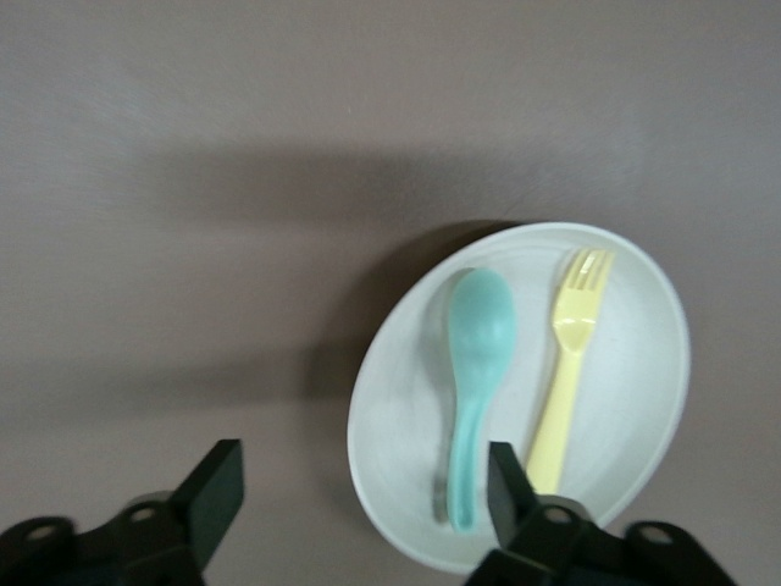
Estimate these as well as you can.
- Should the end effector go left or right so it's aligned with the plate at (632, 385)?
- Right
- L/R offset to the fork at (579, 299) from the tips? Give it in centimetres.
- 10.9 cm to the right
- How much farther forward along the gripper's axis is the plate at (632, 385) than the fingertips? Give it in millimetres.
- Approx. 120 mm
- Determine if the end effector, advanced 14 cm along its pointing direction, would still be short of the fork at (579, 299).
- Nope
